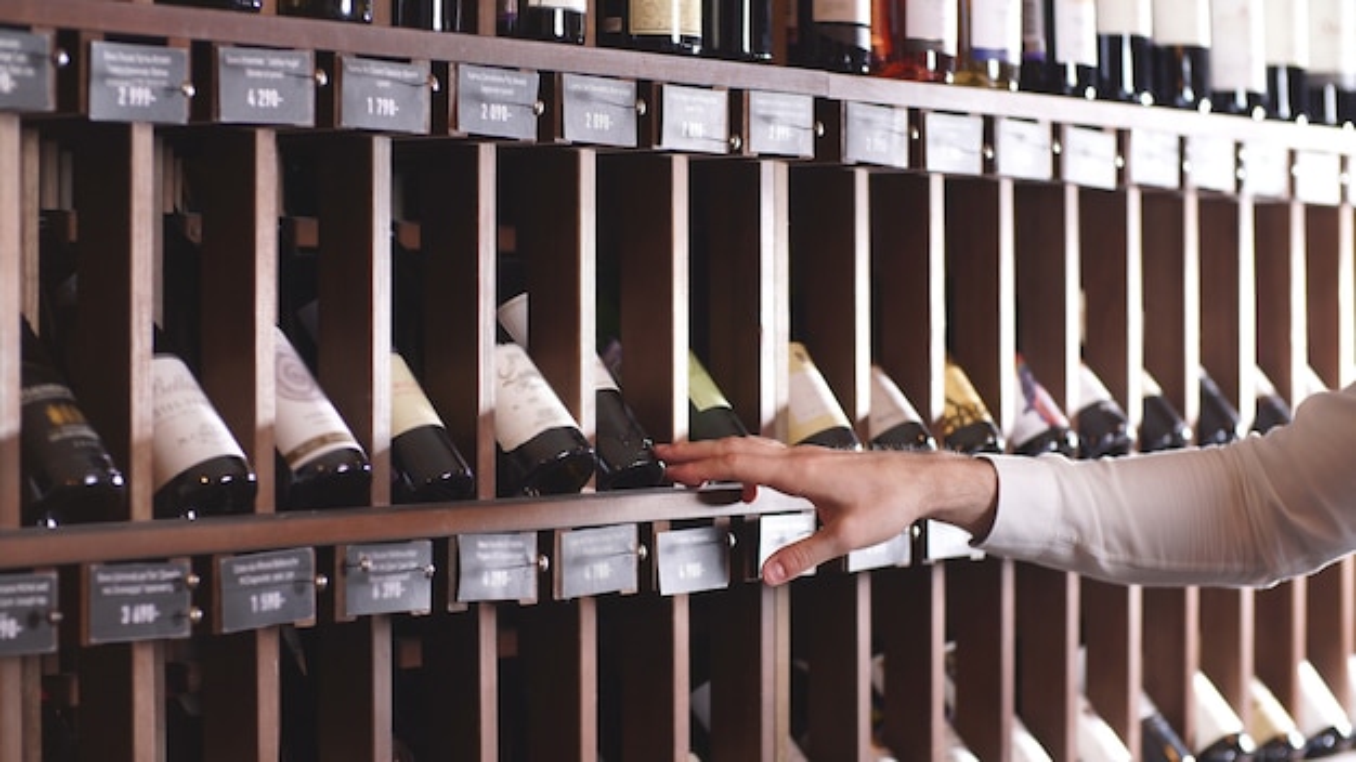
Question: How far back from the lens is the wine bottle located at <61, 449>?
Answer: 2.05 metres

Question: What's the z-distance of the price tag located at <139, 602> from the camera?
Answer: 2.05 metres

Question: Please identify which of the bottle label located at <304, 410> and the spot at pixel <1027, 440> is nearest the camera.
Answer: The bottle label located at <304, 410>

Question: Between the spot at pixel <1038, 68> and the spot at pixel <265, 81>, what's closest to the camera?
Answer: The spot at pixel <265, 81>

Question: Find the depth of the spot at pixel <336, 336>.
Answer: 2.26 metres

